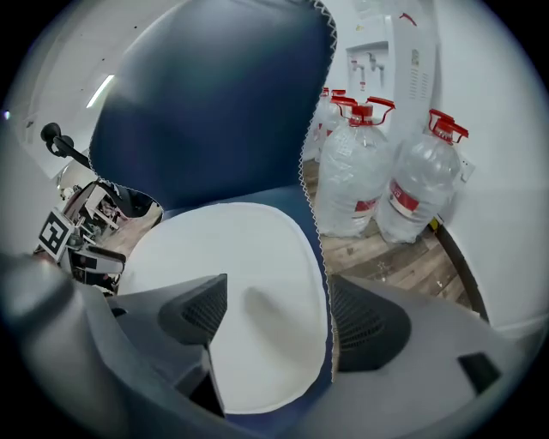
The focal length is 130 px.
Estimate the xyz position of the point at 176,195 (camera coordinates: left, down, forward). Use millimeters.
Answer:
(228, -45, 251)

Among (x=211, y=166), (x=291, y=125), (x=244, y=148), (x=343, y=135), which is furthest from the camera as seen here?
(x=343, y=135)

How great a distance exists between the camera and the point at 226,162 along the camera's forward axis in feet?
0.63

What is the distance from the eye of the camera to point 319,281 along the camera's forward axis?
0.12 metres

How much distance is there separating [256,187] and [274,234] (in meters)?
0.11

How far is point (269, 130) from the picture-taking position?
0.15 m

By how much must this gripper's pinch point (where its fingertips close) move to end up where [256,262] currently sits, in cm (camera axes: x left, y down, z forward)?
(1.7, 0.1, 3.8)

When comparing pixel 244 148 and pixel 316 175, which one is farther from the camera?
pixel 316 175

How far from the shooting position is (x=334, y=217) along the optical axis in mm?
524

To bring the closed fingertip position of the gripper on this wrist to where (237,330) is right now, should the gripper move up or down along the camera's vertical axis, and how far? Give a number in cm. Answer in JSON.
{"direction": "down", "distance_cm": 6.5}

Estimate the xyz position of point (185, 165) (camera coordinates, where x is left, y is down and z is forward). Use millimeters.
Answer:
(159, -87, 192)

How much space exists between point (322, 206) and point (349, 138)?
0.28 meters

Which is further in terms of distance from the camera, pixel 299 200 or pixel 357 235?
pixel 357 235

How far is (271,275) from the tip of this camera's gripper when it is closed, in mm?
27

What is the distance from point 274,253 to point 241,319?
80 mm

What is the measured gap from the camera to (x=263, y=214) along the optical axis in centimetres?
18.3

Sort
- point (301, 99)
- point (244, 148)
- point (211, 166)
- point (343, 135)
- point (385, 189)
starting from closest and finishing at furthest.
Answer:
point (301, 99) → point (244, 148) → point (211, 166) → point (343, 135) → point (385, 189)

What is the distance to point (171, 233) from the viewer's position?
21.4 cm

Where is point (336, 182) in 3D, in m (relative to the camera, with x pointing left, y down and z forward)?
(-0.193, -0.108, 0.390)

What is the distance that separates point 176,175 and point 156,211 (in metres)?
1.21

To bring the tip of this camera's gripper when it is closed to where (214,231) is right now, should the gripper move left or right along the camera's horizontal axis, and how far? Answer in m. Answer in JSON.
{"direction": "left", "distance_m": 0.088}

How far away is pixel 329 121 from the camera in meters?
0.81

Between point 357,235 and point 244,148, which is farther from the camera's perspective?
point 357,235

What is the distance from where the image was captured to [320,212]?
0.57m

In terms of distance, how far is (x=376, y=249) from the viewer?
1.745ft

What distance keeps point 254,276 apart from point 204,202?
215mm

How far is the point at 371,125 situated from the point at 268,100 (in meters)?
0.35
